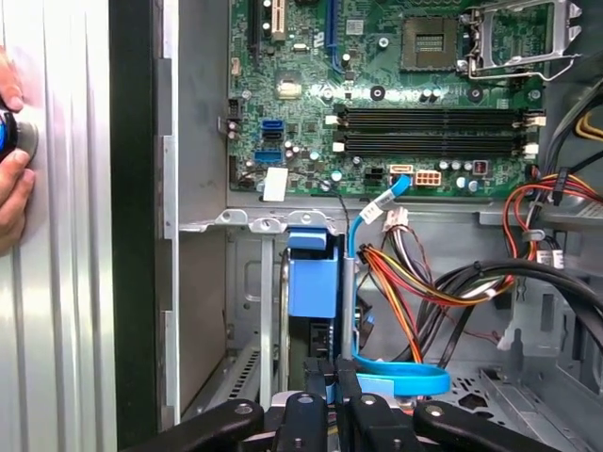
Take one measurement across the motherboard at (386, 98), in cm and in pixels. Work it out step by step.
True span ≈ 24.5 cm
Endpoints: (229, 97), (542, 99)
Span in pixels = sqrt((542 - 229)^2 + (99 - 97)^2) = 313 px
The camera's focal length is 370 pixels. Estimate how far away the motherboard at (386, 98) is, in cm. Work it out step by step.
Depth = focal length * true span / span in pixels = 370 * 24.5 / 313 = 29.0 cm
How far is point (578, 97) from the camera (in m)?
0.29
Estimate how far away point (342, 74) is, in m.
0.30
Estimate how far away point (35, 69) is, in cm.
33.9
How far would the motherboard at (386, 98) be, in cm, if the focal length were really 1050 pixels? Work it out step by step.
Depth = focal length * true span / span in pixels = 1050 * 24.5 / 313 = 82.2 cm
